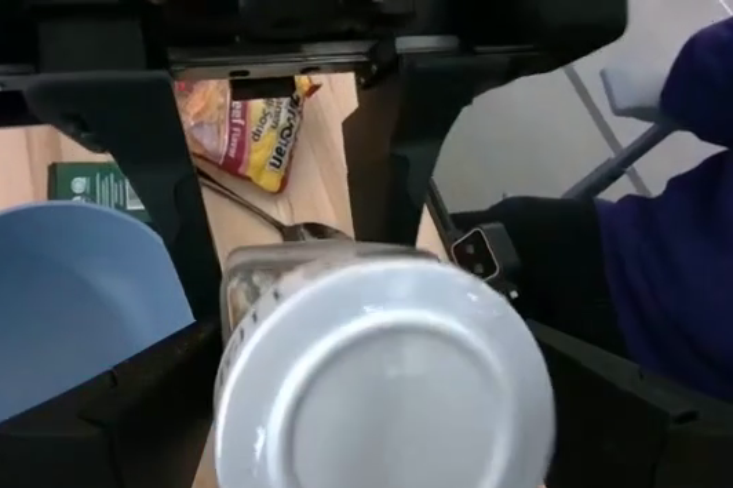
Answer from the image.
lateral offset of the silver spoon located at (314, 228) from the gripper fingers (centimetres)? Reply in plain English.
Answer:
The side offset from the fingertips to the silver spoon located at (314, 228) works out to 1.6 centimeters left.
Fingertips to the white-lidded jar located at (386, 393): how far (centimetres)? Reply in plain English.
Answer:
Distance from the fingertips to the white-lidded jar located at (386, 393): 5.9 centimeters.
Would the hand remain short of the silver spoon located at (314, 228) following a 60 centimeters forward move along its axis? (yes/no)
Answer:
no
